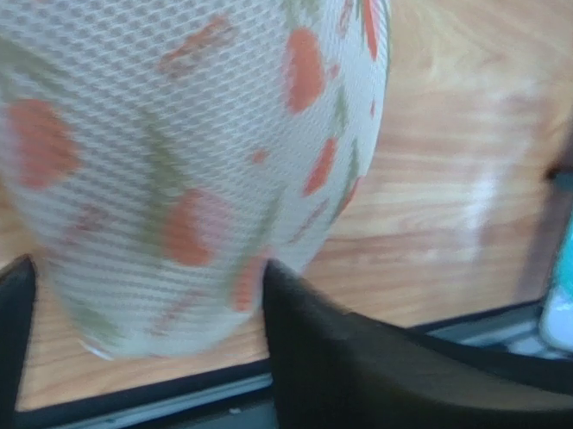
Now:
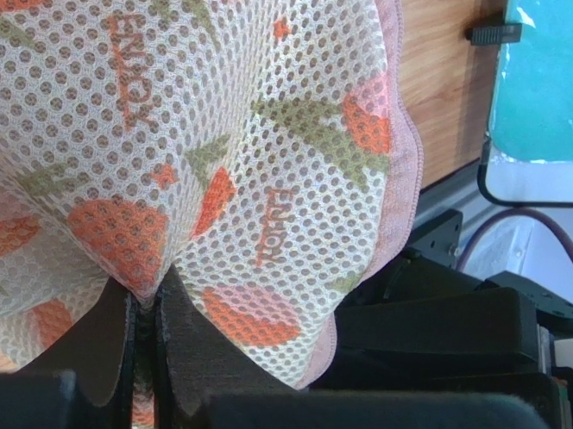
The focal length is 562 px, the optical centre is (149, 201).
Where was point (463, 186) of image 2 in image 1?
[517, 323]
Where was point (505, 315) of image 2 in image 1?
moved
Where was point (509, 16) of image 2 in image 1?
out of view
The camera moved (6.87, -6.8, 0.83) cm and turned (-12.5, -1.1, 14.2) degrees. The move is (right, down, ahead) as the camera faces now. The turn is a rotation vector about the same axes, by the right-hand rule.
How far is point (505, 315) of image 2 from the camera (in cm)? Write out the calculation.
In image 1: it moved, so can't triangulate
Estimated depth: about 17.2 cm
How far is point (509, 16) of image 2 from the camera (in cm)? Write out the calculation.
In image 1: out of view, so can't triangulate
Estimated depth: about 38.6 cm
